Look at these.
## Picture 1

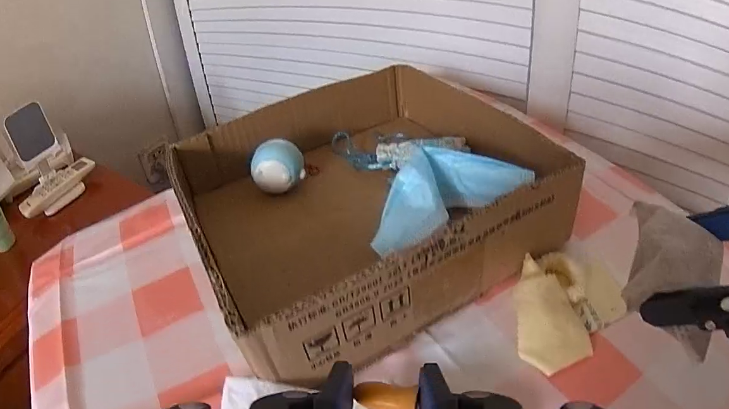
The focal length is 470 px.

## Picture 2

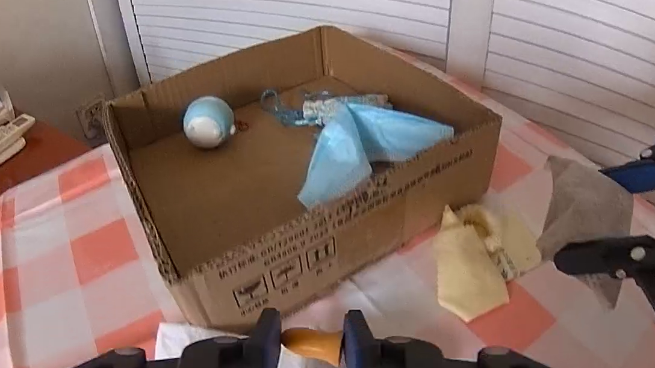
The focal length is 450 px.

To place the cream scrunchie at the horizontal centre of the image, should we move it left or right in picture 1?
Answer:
Left
